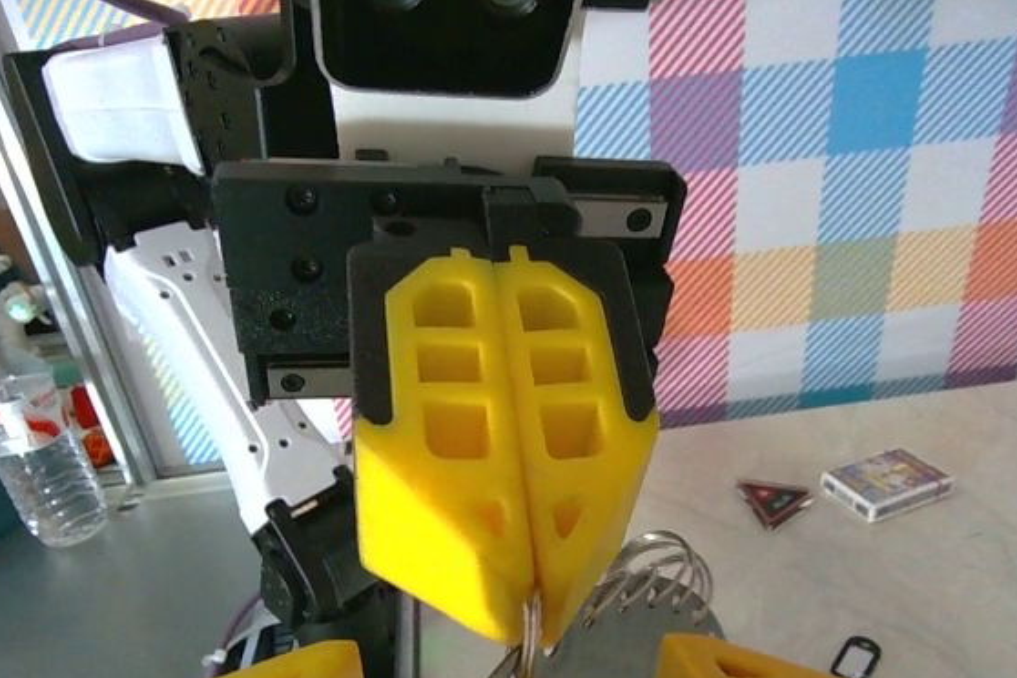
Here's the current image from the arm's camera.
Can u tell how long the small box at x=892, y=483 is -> 9.1 cm.
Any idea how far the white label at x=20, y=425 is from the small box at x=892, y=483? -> 74.7 cm.
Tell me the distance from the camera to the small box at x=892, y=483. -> 60.3 cm.
